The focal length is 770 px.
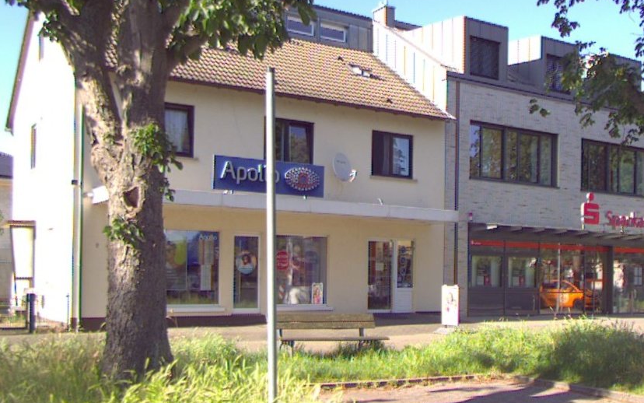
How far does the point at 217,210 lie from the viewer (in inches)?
795

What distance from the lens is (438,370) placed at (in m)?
11.0

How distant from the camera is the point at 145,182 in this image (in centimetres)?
709

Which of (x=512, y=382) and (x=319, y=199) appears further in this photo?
(x=319, y=199)

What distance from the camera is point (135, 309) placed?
6.96 m

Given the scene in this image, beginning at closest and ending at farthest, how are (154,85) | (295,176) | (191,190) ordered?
(154,85), (191,190), (295,176)

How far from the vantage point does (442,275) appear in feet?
78.7

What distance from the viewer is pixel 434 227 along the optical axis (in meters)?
23.9

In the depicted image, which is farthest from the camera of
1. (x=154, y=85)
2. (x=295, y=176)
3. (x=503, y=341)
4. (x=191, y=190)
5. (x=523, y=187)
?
(x=523, y=187)

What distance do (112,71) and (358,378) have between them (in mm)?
5292

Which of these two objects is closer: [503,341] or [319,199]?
[503,341]

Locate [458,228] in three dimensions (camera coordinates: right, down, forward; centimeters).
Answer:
(439, 84, 2447)

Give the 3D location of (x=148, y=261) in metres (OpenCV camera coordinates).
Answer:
(-1.60, 0.53, 7.11)

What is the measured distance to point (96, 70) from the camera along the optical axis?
7.93 meters

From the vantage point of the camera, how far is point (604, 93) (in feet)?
40.7

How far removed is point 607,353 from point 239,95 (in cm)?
1277

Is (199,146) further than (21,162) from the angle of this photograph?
No

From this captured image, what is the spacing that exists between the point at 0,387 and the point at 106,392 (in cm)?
115

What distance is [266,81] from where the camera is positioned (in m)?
5.40

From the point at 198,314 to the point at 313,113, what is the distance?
20.7 ft

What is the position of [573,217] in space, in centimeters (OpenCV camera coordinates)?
(904, 55, 2733)

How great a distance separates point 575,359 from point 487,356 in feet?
4.67

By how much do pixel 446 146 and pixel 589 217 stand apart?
277 inches
